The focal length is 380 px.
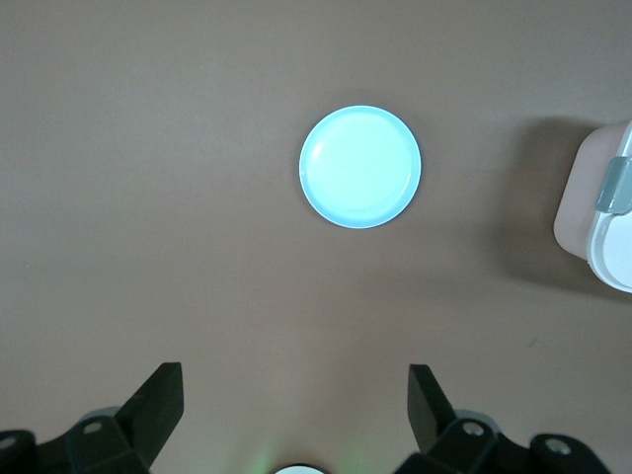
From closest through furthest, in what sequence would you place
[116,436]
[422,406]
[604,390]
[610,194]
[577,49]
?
[116,436] < [422,406] < [610,194] < [577,49] < [604,390]

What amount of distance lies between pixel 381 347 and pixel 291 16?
54.7 cm

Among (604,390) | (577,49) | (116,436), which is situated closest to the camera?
(116,436)

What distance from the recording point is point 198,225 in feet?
2.093

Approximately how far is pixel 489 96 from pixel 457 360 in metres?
0.431

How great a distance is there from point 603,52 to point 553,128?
0.397ft

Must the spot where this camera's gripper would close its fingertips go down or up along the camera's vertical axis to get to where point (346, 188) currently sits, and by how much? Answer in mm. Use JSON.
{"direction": "up", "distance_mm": 146}

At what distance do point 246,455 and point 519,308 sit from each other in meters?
0.557

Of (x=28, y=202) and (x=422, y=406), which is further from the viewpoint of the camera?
(x=28, y=202)

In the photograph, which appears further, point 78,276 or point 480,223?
point 78,276

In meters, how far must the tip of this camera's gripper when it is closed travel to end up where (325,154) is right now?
0.476

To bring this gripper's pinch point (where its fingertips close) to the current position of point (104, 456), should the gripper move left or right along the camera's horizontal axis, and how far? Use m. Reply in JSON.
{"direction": "left", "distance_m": 0.040}

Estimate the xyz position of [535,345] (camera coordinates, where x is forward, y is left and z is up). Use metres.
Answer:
(0.638, -0.364, -0.174)

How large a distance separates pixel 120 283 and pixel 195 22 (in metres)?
0.447

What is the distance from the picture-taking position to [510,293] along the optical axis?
2.050ft

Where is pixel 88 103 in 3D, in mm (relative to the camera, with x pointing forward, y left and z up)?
(614, 373, 223)

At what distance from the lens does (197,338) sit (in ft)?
2.213

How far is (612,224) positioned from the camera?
44.4cm

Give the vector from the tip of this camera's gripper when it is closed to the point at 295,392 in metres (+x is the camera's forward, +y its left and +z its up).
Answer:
(0.517, 0.031, -0.208)

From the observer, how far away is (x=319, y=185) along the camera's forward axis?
1.988 feet

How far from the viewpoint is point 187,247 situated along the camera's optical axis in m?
0.646

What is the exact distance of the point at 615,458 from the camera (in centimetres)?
66.5

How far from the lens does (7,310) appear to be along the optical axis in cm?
68.8

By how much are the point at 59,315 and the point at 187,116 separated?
42.8 cm

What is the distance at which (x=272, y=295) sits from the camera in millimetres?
652

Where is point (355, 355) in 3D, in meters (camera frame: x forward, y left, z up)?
(0.661, -0.064, -0.197)
